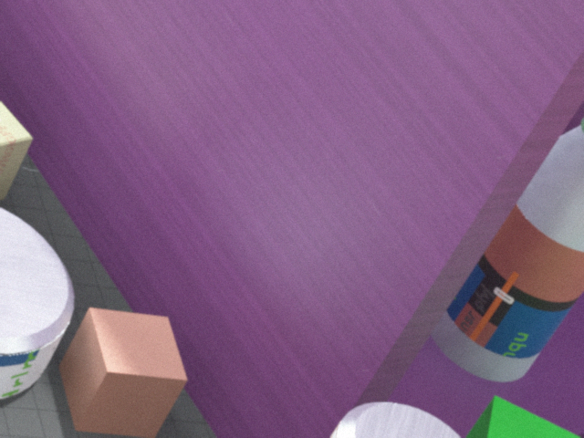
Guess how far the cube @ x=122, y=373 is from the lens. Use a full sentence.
The camera sees the cube @ x=122, y=373 at a depth of 82.8 cm.
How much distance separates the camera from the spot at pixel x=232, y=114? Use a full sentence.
The image puts the spot at pixel x=232, y=114 at a depth of 85.1 cm.
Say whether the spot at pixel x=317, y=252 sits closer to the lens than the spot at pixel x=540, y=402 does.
Yep
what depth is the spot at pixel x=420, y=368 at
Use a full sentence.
The z-distance from the camera to the spot at pixel x=420, y=368 is 93.6 cm.
